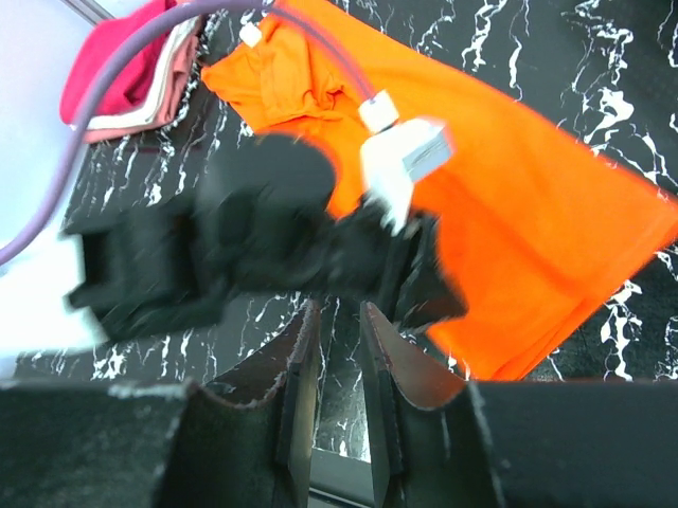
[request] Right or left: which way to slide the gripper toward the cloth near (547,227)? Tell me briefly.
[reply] For alignment with the cloth near (547,227), the direction of travel is right.
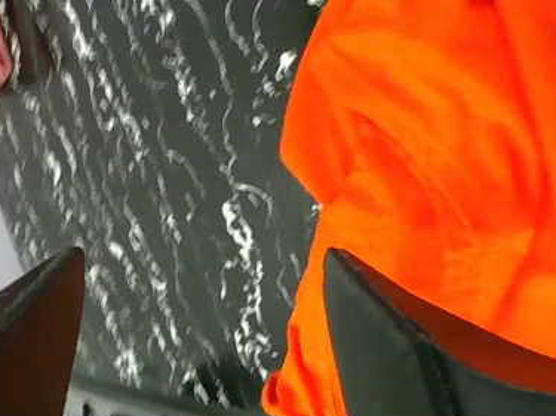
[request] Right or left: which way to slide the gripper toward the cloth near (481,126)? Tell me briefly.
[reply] For alignment with the cloth near (481,126), the direction of travel is right.
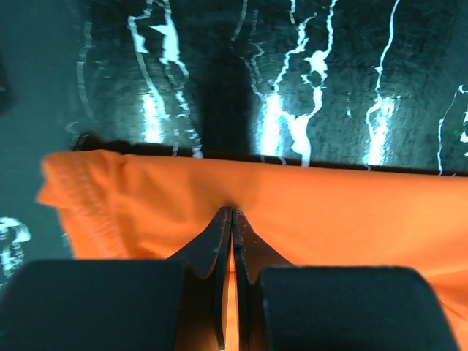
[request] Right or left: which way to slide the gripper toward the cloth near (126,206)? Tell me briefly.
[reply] For alignment with the cloth near (126,206), the direction of travel is left.
